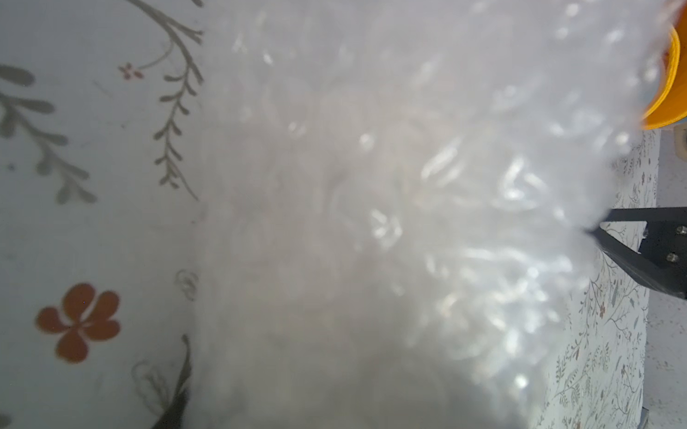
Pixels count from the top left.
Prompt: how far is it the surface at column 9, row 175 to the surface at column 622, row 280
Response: Estimated: 56.5cm.

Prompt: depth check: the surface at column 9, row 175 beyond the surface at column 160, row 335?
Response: No

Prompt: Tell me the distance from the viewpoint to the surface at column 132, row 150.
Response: Maybe 7.8cm.

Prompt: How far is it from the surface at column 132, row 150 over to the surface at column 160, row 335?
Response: That's roughly 4.8cm.

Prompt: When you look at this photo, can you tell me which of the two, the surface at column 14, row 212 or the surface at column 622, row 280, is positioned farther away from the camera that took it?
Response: My answer is the surface at column 622, row 280.

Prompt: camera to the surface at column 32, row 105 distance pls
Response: 6.6cm, roughly.

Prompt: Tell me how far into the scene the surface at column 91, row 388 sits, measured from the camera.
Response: I'd say 8.1cm.

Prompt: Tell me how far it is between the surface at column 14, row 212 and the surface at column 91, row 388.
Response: I'd say 4.4cm.

